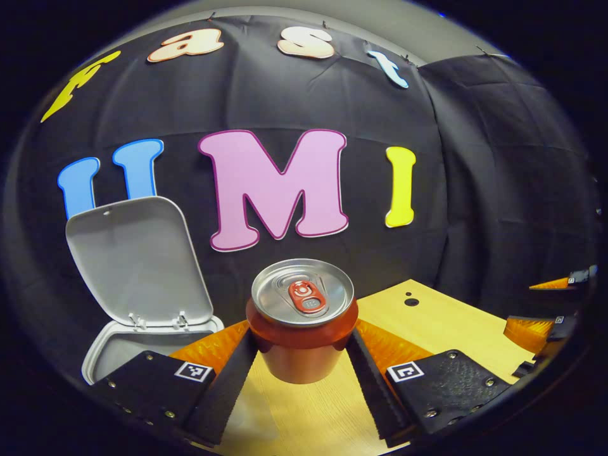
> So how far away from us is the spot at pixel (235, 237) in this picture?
The spot at pixel (235, 237) sits about 45.5 centimeters away.
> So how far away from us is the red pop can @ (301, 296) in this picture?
The red pop can @ (301, 296) sits about 9.7 centimeters away.
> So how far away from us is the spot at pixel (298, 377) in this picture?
The spot at pixel (298, 377) sits about 10.9 centimeters away.
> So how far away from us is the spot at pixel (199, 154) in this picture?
The spot at pixel (199, 154) sits about 38.4 centimeters away.
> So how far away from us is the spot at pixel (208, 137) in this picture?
The spot at pixel (208, 137) sits about 38.0 centimeters away.
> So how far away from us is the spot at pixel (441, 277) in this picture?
The spot at pixel (441, 277) sits about 78.9 centimeters away.
